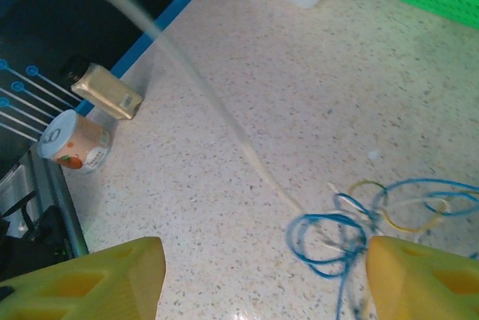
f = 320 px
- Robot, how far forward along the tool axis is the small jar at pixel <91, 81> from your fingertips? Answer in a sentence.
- The remaining forward travel before the fingers are even with the small jar at pixel <91, 81> is 33.3 centimeters.
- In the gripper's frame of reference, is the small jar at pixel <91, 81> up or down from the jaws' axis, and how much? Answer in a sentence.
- The TCP, moving up or down in the end effector's frame to center on the small jar at pixel <91, 81>, needs to go 4.7 centimeters down.
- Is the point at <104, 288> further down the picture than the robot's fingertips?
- Yes.
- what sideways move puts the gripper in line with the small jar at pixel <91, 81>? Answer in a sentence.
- To be in line with the small jar at pixel <91, 81>, the fingertips should slide 22.5 centimeters left.
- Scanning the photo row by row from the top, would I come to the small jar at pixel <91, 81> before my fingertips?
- Yes.
